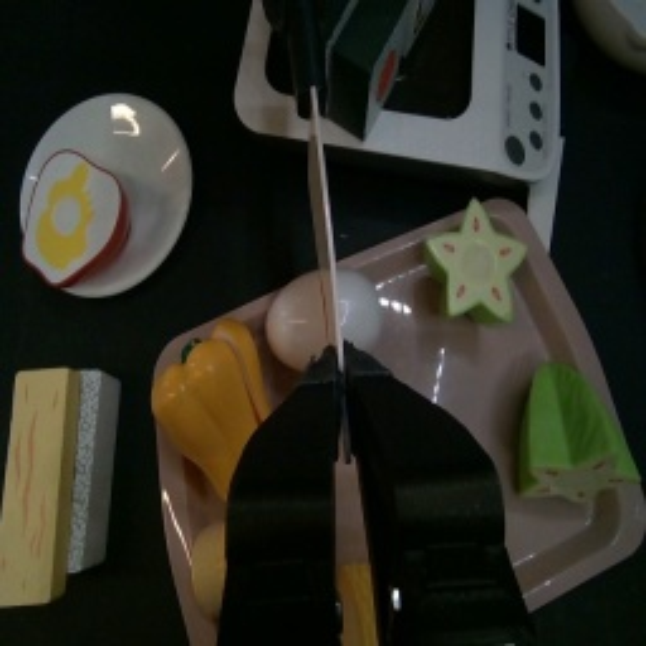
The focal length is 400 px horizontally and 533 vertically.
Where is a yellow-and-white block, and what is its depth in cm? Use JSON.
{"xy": [56, 480], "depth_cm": 18.5}
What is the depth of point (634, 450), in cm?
21.4
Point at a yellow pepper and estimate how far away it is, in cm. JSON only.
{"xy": [218, 394], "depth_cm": 17.9}
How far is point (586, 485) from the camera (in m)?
0.188
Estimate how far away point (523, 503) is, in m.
0.208
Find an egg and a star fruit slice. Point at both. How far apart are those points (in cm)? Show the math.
Egg: pixel (293, 319), depth: about 19.6 cm
Star fruit slice: pixel (473, 258), depth: about 21.0 cm
Gap across the image: about 9.7 cm
Depth gap = 21.0 - 19.6 = 1.4 cm
Total distance = sqrt(gap across the image^2 + depth gap^2) = sqrt(9.7^2 + 1.4^2) = 9.8 cm
